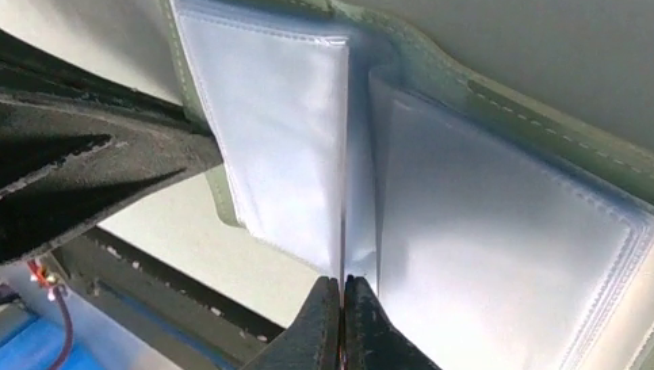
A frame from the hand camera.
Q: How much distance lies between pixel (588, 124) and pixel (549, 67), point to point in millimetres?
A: Approx. 13 millimetres.
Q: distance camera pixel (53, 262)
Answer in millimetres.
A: Approx. 491 millimetres.
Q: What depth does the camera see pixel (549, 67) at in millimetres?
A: Approx. 110 millimetres.
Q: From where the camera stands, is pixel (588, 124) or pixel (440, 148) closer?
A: Pixel (588, 124).
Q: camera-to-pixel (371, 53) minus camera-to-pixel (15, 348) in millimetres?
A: Approx. -554 millimetres.
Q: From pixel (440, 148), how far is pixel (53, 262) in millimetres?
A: Approx. 445 millimetres.
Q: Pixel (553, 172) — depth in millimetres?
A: Approx. 117 millimetres.
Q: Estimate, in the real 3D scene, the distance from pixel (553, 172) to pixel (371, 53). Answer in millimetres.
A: Approx. 48 millimetres.
